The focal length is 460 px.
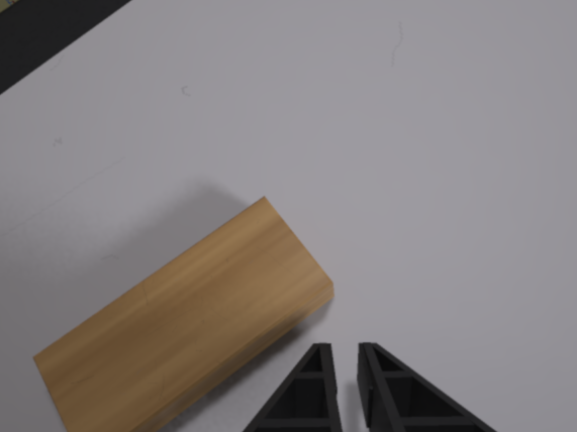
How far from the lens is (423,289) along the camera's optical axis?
0.122 meters

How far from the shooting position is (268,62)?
0.515ft

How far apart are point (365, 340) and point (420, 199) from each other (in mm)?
43

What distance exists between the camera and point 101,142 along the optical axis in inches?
5.98

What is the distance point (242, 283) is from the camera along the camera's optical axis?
112 millimetres

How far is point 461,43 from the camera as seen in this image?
15.1 cm

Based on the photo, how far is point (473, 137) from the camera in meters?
0.138

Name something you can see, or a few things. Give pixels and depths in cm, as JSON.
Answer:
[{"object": "block", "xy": [181, 332], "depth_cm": 10.9}]

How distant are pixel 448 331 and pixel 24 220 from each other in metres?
0.128

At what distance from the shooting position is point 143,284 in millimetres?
114

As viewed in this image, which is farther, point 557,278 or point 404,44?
point 404,44

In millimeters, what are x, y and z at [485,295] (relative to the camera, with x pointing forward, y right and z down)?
(120, 51, 21)

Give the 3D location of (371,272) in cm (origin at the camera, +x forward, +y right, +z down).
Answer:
(12.6, 2.3, 1.5)

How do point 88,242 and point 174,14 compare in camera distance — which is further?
point 174,14

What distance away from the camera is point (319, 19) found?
16.2 cm

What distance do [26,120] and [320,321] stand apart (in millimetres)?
120

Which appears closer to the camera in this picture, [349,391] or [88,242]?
[349,391]

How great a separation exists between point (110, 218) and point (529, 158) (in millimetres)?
125
